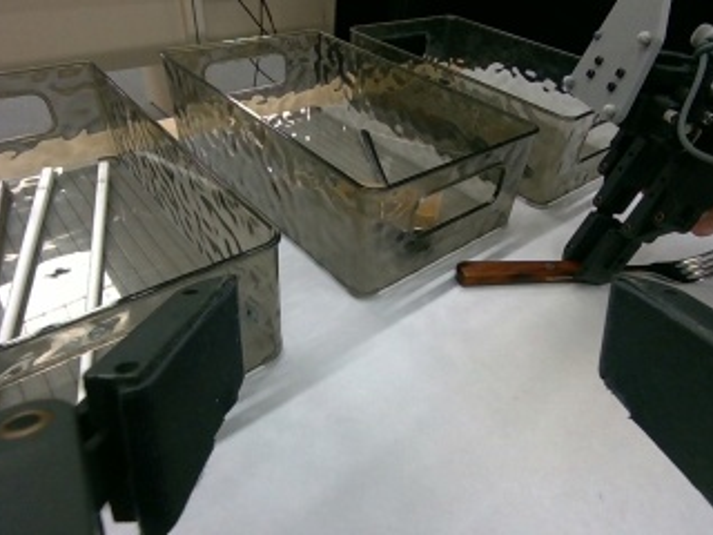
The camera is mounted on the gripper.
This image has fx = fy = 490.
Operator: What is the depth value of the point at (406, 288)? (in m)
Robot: Depth: 0.300 m.
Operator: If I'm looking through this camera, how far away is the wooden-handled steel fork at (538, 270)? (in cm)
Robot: Maybe 30.7 cm.
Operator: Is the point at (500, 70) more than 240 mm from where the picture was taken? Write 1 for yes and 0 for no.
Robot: 1
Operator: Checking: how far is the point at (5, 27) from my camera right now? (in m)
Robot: Close to 1.129 m.
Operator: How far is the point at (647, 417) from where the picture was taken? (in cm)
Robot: The point at (647, 417) sits about 8.2 cm away.
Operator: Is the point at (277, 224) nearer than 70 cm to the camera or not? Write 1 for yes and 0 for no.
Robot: 1
